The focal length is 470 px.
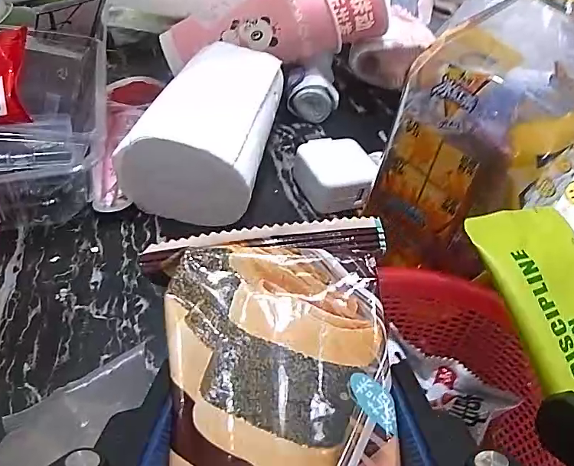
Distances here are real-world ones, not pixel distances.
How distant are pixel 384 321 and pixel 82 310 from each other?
0.569ft

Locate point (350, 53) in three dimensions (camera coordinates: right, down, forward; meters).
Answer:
(0.059, -0.165, 0.408)

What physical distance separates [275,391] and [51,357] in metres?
0.154

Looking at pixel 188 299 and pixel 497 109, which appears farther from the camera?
pixel 497 109

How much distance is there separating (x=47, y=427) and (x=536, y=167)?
19.8 cm

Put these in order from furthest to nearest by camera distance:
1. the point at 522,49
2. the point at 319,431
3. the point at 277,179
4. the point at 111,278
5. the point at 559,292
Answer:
the point at 277,179
the point at 111,278
the point at 522,49
the point at 559,292
the point at 319,431

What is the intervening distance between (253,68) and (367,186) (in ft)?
0.367

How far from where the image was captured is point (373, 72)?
1.358 ft

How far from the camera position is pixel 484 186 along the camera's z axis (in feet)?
0.576

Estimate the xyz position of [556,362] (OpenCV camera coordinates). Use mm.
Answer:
(75, 35, 111)

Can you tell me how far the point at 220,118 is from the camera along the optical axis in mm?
262

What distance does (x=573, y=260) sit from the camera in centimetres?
13.2

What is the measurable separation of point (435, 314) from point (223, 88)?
0.183m

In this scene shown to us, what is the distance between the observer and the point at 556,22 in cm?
15.5

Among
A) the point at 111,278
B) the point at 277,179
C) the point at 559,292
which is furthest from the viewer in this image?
the point at 277,179

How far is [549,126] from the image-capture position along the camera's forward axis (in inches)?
6.14

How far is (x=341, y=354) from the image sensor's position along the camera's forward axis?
10.7cm

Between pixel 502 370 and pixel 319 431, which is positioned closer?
pixel 319 431

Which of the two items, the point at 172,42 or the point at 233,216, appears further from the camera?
the point at 172,42

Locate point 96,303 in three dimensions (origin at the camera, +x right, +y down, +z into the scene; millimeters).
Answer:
(-100, 36, 231)

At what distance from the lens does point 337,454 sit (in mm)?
92

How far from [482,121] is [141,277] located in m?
0.187

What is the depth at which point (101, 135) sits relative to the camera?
243 millimetres
